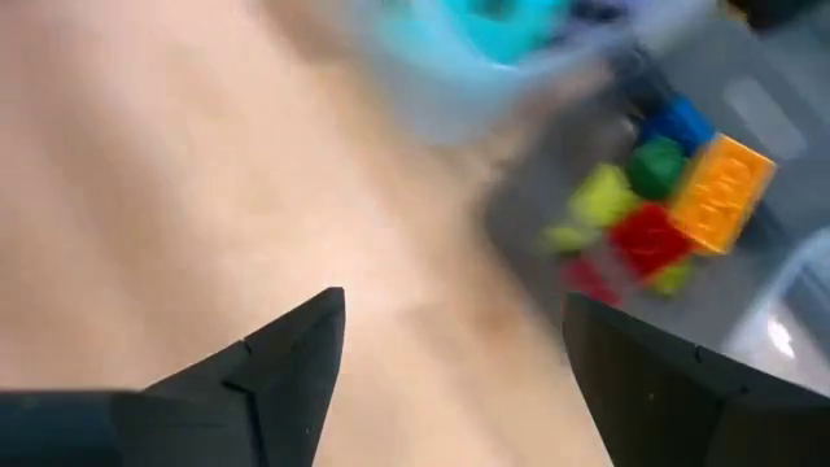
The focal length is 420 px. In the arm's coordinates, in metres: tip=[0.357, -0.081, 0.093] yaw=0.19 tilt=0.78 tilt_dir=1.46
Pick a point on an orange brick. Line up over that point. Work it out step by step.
Orange brick: pixel (724, 191)
Going straight down, the gripper lands at: (375, 348)
Gap right in the image ≈ 0.188 m
Gap up in the image ≈ 0.089 m
Image right, in the arm's axes = (cos(yaw), sin(yaw)) = (cos(0.19), sin(0.19)) = (0.982, 0.189)
Image up, in the arm's axes = (-sin(yaw), cos(yaw)) = (-0.189, 0.982)
Move = gap right * image right + gap up * image up = 0.188 * (0.982, 0.189) + 0.089 * (-0.189, 0.982) = (0.168, 0.123) m
Target = tip + move = (0.357, -0.081) + (0.168, 0.123) = (0.525, 0.042) m
Length of the move = sqrt(0.168^2 + 0.123^2) = 0.208 m
Lined up already (within 0.02 m)? 0.208 >= 0.02, so no
